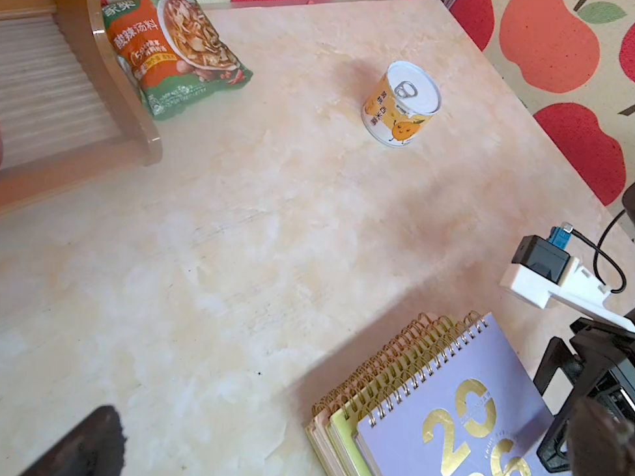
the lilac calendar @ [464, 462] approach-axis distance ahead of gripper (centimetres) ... 12.1
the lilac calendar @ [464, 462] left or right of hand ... right
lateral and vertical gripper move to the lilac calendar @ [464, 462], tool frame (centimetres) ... 8.6 right, then 20.9 down
